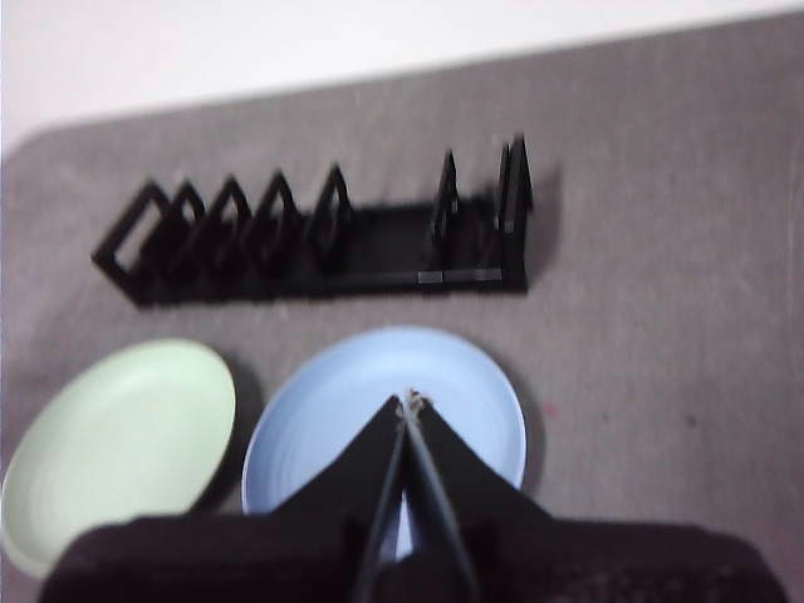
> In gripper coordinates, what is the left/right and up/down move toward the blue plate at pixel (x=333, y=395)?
Left by 6.3cm, down by 16.7cm.
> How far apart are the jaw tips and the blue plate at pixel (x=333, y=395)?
33.7cm.
